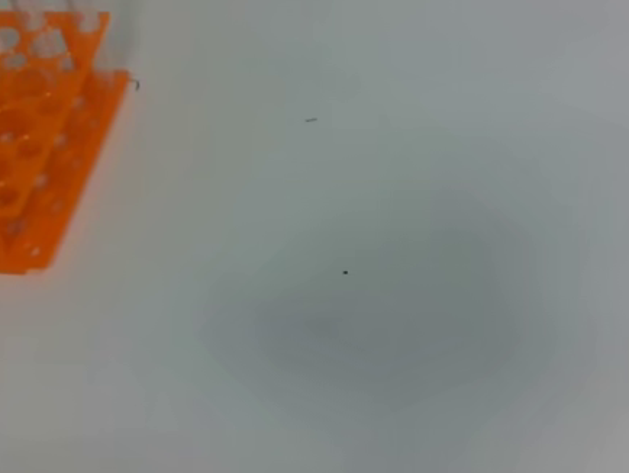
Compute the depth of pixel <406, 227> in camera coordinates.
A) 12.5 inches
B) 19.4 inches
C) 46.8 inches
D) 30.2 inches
B
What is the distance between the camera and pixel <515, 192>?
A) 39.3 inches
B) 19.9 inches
B
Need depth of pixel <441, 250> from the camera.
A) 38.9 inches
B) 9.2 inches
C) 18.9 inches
C
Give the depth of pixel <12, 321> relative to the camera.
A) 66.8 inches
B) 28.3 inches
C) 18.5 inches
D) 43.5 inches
C
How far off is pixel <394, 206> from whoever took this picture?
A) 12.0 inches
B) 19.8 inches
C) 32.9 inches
B
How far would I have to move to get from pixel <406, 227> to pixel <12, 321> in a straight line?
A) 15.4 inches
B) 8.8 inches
B
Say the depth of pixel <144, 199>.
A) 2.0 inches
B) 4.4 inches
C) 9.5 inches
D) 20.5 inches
D
